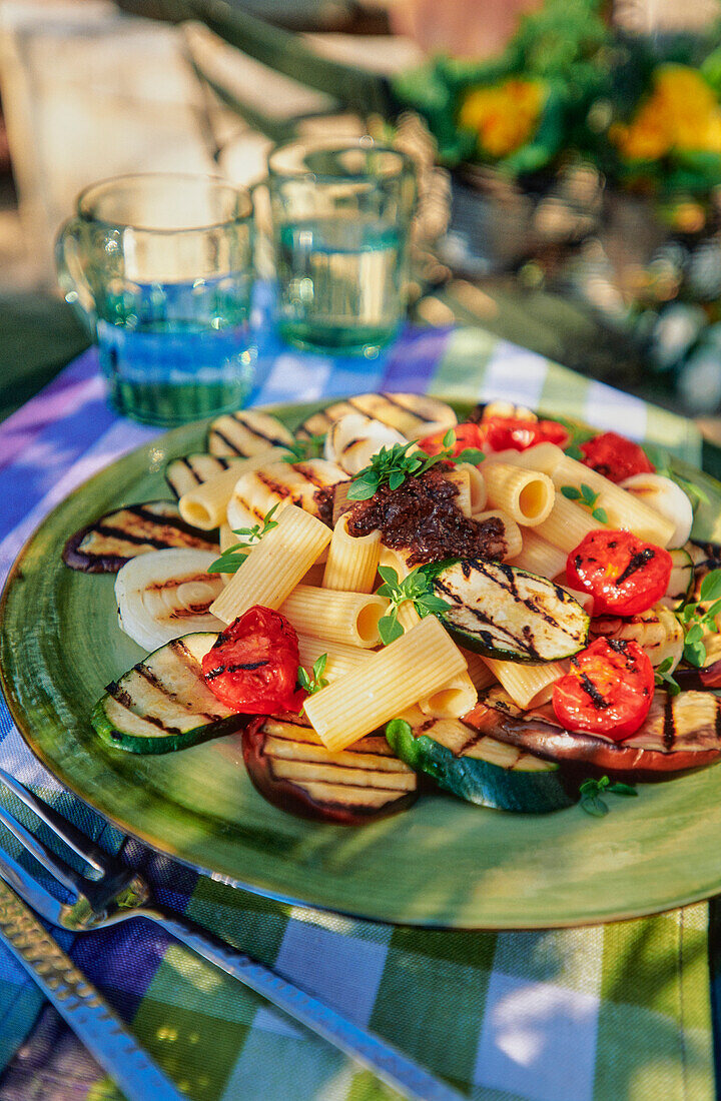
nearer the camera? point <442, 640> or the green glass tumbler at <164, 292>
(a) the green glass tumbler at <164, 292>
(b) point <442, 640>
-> b
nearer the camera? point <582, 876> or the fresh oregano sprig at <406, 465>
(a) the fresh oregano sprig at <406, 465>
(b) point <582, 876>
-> b
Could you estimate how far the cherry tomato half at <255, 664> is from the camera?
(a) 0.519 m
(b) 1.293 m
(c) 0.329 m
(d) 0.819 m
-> c
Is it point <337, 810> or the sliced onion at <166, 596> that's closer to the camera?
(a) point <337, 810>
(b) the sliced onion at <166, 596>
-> a
